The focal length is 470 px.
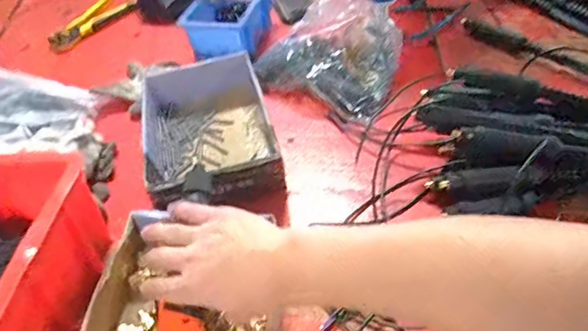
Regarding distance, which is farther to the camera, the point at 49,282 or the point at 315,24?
the point at 315,24

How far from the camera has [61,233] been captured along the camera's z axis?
0.46m

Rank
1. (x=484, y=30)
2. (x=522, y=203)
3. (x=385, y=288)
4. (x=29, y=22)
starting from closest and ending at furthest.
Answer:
(x=385, y=288) → (x=522, y=203) → (x=484, y=30) → (x=29, y=22)

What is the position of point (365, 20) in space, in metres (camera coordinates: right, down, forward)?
(0.118, -0.240, 0.772)

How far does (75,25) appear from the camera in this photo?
0.93m

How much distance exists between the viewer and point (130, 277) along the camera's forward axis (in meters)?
0.52

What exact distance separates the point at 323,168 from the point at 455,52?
394 mm

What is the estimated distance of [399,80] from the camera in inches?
32.98

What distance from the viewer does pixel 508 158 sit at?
571 mm

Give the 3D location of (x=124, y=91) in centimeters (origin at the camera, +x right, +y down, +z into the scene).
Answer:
(-28.2, -12.3, 77.8)

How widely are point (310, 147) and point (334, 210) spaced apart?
0.376ft

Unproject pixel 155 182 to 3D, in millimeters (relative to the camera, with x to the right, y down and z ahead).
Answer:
(-179, 22, 608)

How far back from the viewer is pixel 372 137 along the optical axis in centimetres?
67.5

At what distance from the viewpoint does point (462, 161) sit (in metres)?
0.61

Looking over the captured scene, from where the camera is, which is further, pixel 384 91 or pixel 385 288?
pixel 384 91

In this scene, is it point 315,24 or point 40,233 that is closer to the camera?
point 40,233

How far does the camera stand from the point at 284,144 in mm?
685

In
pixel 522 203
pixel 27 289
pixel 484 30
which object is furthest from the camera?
pixel 484 30

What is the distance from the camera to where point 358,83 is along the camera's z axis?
2.367 feet

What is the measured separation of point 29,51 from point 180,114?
0.42 metres

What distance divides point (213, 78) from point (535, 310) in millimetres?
586

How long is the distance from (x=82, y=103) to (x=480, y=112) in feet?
1.90
